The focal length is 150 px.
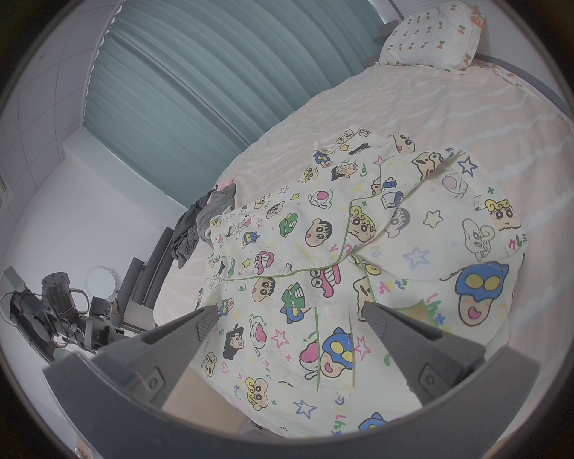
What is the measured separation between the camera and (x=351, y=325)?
5.35 inches

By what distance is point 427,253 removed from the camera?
122 mm

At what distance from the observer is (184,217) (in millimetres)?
767

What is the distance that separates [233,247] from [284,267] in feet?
0.630

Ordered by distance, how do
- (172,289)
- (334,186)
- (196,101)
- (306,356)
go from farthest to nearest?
(196,101), (172,289), (334,186), (306,356)

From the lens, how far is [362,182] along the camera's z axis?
22.1 cm

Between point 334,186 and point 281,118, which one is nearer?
point 334,186

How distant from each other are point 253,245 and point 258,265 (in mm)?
59

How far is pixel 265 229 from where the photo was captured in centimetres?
33.2

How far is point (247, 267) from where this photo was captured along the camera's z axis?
0.293 meters

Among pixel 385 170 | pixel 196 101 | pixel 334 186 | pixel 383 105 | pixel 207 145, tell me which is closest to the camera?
pixel 385 170

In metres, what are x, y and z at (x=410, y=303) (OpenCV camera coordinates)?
(0.104, 0.062, 0.101)

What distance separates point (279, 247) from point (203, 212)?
1.329 feet

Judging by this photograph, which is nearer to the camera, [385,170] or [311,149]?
[385,170]

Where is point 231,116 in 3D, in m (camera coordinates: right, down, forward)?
(-0.540, -1.102, 1.245)

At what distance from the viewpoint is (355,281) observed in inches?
5.93

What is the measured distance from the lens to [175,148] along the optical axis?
149.0cm

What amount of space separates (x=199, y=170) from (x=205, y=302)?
1930mm

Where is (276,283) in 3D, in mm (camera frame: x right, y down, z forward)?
(-16, 83, 233)

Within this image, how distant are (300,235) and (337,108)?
568 millimetres

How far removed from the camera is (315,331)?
0.508 ft

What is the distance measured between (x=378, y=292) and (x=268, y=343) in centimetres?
15.6
